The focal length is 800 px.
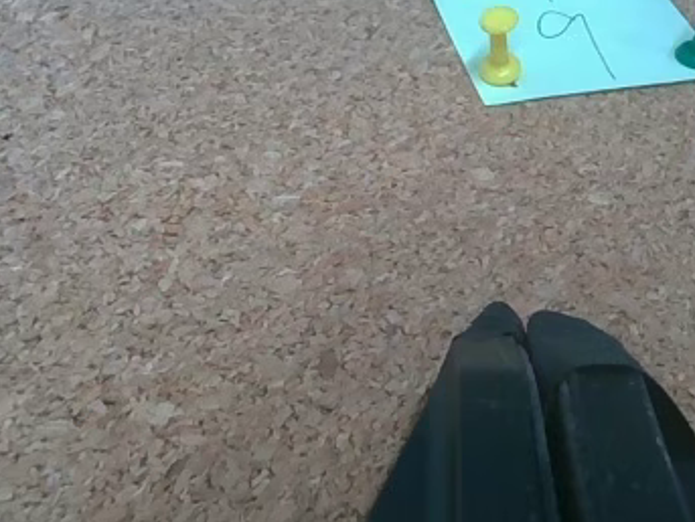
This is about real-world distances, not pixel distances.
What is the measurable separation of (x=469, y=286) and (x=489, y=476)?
0.051 m

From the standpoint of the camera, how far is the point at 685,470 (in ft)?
0.221

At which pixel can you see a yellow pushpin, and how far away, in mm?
(501, 45), 140 mm

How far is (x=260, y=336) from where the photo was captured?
0.358 ft

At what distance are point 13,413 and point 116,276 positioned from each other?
0.076ft

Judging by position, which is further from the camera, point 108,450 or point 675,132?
point 675,132

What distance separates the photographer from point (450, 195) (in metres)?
0.127

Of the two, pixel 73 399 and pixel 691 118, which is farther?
pixel 691 118

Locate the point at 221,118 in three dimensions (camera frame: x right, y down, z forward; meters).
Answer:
(-0.021, -0.024, 0.139)

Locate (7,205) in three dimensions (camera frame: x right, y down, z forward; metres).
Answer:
(-0.050, -0.008, 0.125)

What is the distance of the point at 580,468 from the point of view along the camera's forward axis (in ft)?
0.208

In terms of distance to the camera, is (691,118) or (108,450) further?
(691,118)

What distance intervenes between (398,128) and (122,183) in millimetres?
45

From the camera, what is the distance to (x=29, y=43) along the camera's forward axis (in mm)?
152

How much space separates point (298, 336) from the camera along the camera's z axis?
0.357 ft

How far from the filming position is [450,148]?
5.28 inches

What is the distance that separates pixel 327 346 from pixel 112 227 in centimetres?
3.8

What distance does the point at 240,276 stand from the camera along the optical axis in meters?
0.116
